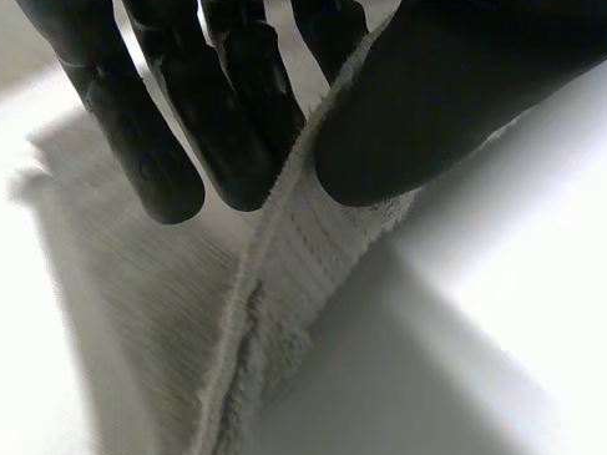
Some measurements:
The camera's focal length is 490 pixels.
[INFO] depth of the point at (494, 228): 29.4 cm
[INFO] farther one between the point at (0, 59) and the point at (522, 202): the point at (0, 59)
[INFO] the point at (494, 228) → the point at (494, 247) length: 1.3 cm
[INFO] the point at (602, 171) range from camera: 30.0 cm
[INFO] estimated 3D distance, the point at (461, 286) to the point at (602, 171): 12.0 cm
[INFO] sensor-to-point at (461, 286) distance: 27.7 cm
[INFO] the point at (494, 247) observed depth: 28.7 cm
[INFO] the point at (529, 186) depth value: 30.5 cm
